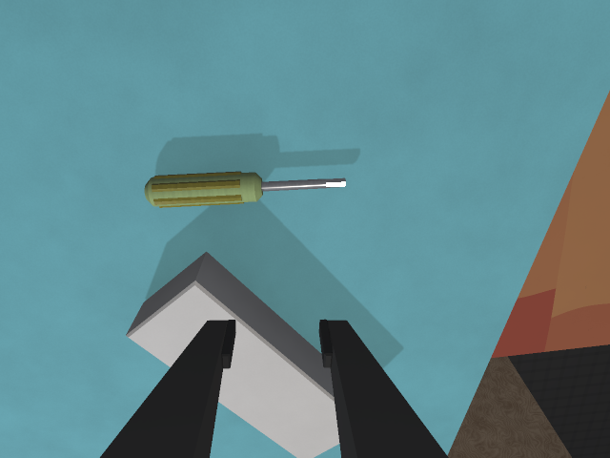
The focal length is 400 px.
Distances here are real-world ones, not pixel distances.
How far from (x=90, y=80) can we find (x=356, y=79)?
0.125 m

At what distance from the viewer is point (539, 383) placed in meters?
1.580

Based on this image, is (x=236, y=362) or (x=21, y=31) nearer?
(x=21, y=31)

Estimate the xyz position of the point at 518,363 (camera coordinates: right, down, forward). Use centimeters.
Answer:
(82.1, 51.4, 152.7)

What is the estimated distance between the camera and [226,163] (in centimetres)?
20.6

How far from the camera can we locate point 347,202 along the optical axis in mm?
218

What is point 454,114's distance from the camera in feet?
0.647

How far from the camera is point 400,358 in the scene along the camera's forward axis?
272 mm

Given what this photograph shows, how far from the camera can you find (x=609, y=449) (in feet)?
5.870

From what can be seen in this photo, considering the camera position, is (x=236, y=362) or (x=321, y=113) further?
(x=236, y=362)

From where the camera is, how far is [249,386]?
9.32 inches

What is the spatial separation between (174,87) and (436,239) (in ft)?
0.529

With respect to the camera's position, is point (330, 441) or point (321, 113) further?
point (330, 441)

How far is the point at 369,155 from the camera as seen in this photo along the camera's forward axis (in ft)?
0.676

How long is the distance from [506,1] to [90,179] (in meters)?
0.217

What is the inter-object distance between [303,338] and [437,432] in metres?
0.144

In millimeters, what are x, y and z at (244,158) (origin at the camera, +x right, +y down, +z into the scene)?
(-31, -36, 205)
